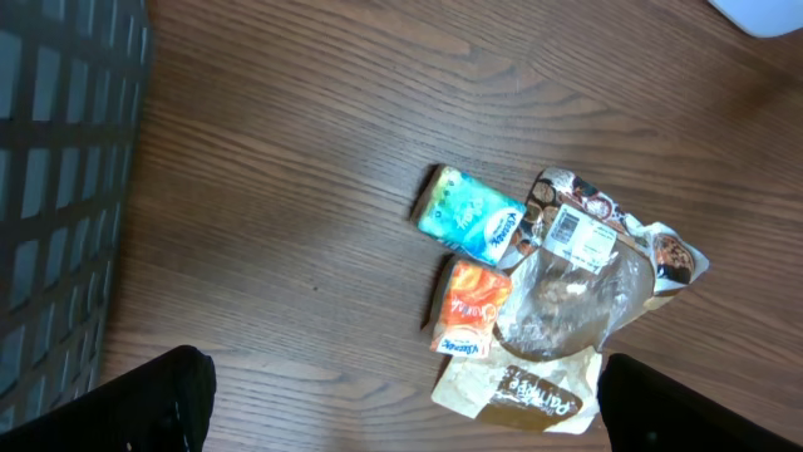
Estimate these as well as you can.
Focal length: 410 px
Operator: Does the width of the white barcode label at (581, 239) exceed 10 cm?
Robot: No
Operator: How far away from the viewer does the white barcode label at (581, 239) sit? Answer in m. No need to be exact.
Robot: 0.33
